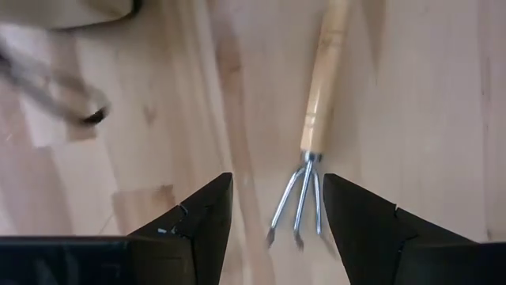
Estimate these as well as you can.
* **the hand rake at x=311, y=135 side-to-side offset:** right by 2.8 centimeters
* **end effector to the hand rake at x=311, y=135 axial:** 6.6 centimeters
